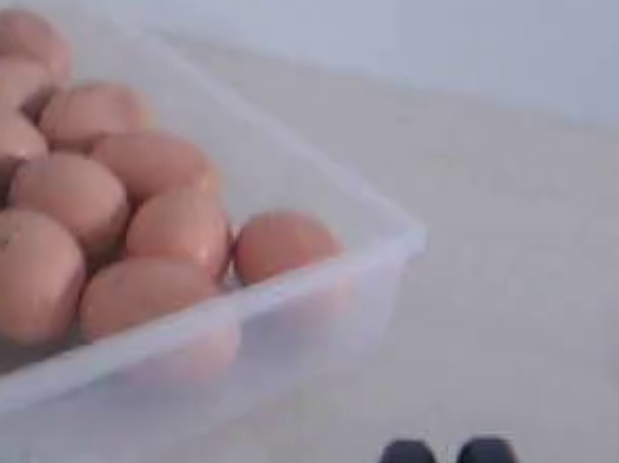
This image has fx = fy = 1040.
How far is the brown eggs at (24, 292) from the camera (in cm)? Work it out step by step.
True span ~ 5.0 cm
Endpoints: (24, 209), (24, 344)
Apparent span = 344 - 209 = 135 px
Depth = focal length * true span / apparent span = 1040 * 5.0 / 135 = 38.5 cm
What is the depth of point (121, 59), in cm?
54.0
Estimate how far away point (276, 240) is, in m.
0.426
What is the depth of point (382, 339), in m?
0.462
